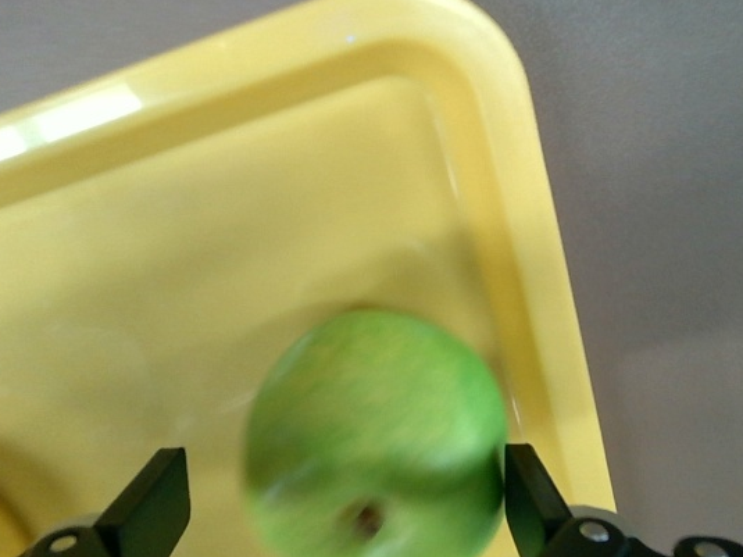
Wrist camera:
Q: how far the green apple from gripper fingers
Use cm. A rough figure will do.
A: 3 cm.
